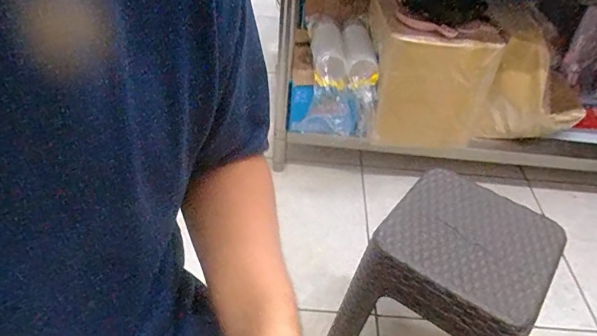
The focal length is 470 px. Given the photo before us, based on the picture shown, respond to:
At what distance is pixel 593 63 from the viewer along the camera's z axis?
1.753m

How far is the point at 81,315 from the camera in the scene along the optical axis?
15.70 inches

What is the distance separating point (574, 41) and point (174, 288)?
186.4cm

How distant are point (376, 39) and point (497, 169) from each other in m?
0.717

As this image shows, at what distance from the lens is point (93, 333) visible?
395 millimetres

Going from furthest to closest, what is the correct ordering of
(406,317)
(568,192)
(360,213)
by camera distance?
(568,192) → (360,213) → (406,317)

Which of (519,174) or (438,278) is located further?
(519,174)

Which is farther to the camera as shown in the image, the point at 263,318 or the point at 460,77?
the point at 460,77

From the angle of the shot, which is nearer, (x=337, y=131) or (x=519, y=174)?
(x=337, y=131)

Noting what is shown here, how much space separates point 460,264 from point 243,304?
1.692ft

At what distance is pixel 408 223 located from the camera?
2.667 feet

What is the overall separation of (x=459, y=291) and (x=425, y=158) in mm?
969

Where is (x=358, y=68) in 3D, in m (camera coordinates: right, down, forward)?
(0.176, -0.292, 1.370)

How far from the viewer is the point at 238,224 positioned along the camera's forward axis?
385 millimetres

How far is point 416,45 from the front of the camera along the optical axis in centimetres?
132.0

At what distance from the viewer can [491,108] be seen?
1553 millimetres

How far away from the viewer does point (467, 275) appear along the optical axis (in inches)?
29.33

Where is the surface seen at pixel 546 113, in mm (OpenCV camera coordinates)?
(757, -165, 1427)

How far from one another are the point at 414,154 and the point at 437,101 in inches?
10.09

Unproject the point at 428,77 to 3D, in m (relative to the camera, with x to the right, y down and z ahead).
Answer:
(0.384, -0.265, 1.377)

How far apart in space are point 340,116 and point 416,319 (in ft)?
1.857

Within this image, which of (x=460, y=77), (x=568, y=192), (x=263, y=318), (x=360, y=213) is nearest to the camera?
(x=263, y=318)

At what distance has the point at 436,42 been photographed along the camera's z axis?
50.40 inches
